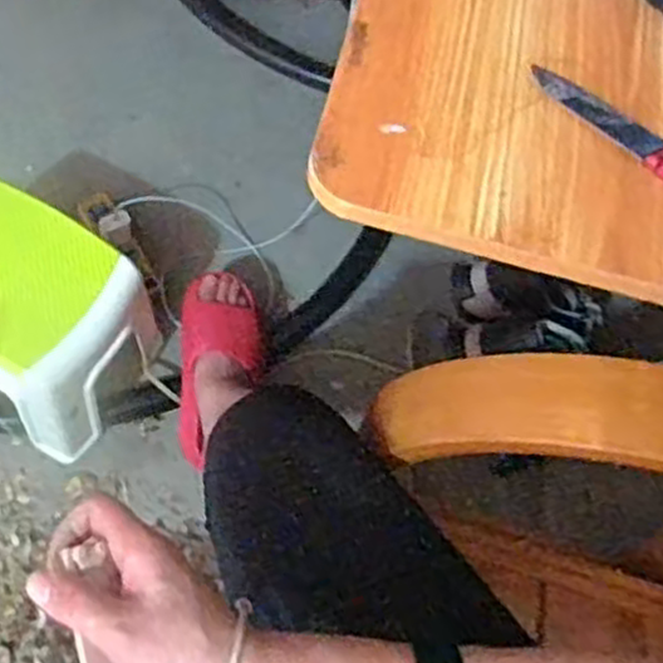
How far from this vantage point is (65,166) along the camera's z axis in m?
1.21

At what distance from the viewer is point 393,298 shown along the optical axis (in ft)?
3.75

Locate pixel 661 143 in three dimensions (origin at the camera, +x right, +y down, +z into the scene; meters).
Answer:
(0.192, -0.117, 0.525)

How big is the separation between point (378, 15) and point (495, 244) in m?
0.19

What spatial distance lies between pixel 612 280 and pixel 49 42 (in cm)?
116.7

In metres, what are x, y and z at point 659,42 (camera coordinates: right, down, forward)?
(0.219, -0.200, 0.583)

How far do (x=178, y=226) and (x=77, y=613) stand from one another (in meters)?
0.79

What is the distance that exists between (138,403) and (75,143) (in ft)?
1.65

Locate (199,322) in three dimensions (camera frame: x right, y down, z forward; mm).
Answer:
(-173, -14, 1058)

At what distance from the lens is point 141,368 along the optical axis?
40.91 inches

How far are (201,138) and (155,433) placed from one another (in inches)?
20.67

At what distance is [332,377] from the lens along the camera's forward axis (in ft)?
3.83

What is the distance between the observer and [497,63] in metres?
0.55

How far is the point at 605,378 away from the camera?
1.990 ft

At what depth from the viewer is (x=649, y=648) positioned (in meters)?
0.73

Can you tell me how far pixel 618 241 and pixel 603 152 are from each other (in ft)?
0.21

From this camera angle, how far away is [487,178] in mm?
503

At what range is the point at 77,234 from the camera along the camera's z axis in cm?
94.2
